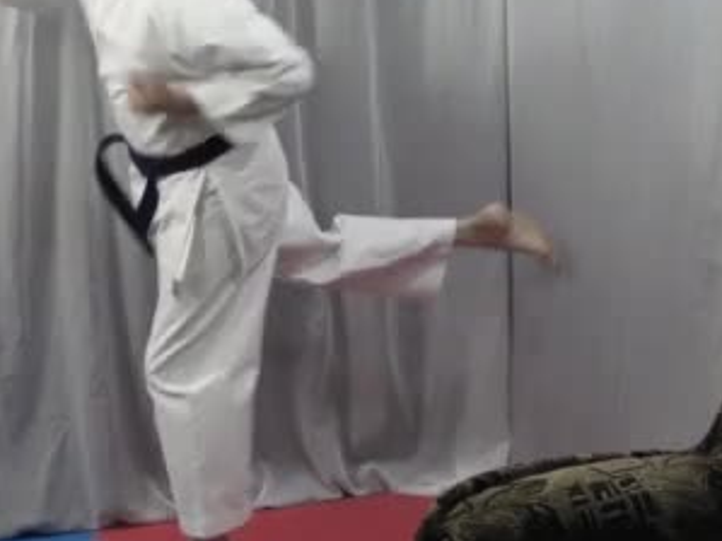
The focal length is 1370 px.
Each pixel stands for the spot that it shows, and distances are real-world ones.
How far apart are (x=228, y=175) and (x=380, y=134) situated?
708 mm

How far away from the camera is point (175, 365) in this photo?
2.73m

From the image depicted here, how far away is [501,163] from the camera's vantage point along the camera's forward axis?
11.1 feet

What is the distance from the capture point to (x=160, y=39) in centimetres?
256

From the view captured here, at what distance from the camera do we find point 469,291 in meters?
3.44

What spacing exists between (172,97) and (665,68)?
3.28 ft

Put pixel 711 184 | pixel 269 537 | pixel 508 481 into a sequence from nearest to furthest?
pixel 508 481 < pixel 711 184 < pixel 269 537

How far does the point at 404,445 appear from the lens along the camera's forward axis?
3.45 metres

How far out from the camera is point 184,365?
2.73m

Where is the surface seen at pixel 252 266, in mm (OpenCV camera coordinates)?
(-218, -8, 2754)

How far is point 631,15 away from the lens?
287 cm

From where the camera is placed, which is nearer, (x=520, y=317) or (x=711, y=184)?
(x=711, y=184)

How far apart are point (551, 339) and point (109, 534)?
3.69 ft

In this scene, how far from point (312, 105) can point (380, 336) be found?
1.96ft

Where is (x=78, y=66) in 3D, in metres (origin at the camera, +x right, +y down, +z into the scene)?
(-0.62, -0.45, 3.02)

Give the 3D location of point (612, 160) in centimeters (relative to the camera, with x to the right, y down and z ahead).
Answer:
(55, -24, 298)

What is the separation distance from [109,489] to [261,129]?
1012 millimetres

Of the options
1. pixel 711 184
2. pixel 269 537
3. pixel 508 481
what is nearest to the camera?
pixel 508 481

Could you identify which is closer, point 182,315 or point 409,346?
point 182,315

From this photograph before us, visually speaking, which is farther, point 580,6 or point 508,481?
point 580,6

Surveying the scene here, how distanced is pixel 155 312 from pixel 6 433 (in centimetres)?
47

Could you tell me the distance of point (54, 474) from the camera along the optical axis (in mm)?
3142

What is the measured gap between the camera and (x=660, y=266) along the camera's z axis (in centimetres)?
281
